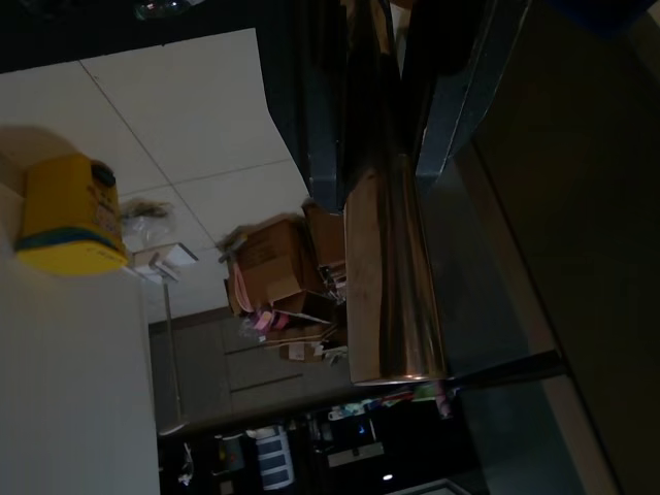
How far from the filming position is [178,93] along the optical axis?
2.892 ft

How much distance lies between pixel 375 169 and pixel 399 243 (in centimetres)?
1.4

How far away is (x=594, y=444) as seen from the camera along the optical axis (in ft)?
1.919

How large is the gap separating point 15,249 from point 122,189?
1.028 feet

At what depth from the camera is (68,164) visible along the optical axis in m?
0.960

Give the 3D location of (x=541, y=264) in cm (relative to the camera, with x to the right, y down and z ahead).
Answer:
(36.0, 1.9, 68.7)

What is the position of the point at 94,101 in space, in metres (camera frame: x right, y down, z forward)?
(-0.505, -0.324, 0.856)

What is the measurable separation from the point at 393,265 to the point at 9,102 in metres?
1.048

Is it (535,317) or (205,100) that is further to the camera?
(205,100)

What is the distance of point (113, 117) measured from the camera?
35.41 inches

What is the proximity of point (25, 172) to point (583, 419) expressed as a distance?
1260 mm

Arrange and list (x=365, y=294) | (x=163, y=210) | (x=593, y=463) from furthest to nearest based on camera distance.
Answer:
(x=163, y=210)
(x=593, y=463)
(x=365, y=294)

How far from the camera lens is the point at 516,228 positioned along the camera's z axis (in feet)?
2.333

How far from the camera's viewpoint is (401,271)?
68mm

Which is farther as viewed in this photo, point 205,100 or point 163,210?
point 163,210

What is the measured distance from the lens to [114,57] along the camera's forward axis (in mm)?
787

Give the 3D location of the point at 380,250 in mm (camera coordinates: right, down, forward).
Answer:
(8, -1, 69)

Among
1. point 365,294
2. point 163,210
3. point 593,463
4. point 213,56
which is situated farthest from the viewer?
point 163,210

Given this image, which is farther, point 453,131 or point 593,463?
point 593,463

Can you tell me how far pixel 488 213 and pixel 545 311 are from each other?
0.632 ft

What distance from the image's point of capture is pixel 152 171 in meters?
1.096

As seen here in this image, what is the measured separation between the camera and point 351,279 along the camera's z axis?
72 millimetres
